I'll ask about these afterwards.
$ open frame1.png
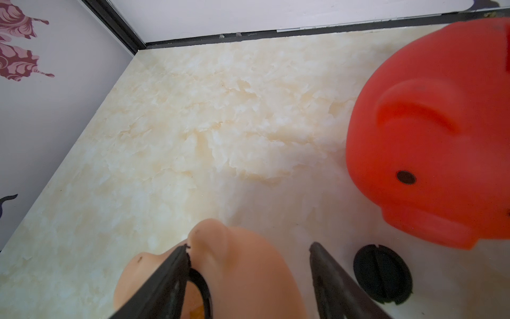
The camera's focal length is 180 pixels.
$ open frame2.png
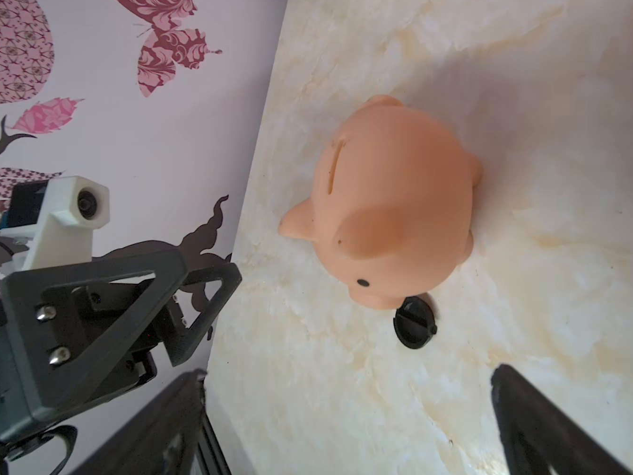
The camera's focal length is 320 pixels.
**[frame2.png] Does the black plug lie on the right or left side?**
right

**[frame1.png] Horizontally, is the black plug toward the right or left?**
right

